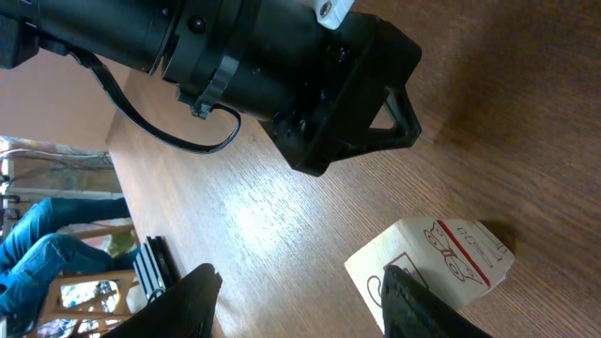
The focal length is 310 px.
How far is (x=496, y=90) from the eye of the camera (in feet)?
0.620

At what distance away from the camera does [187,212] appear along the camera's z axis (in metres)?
0.410

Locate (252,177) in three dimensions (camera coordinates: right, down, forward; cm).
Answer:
(-4.9, 1.1, 33.1)

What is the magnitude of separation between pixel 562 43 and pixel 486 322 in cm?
16.6

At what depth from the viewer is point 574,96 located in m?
0.164

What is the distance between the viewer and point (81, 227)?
1519mm

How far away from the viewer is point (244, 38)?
0.376 ft

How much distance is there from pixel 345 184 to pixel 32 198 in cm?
198.2

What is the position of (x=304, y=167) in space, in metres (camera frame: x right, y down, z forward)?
(0.003, 0.000, 0.125)

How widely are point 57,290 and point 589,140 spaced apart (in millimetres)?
1831

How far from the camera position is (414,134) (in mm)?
196

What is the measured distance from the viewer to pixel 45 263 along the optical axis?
3.862ft

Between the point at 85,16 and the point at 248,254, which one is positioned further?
the point at 248,254

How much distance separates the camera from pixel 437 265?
0.312 ft

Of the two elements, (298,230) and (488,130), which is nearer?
(488,130)

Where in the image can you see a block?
(451, 246)

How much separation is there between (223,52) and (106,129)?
0.686 metres

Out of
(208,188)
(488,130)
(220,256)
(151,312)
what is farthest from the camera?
(208,188)
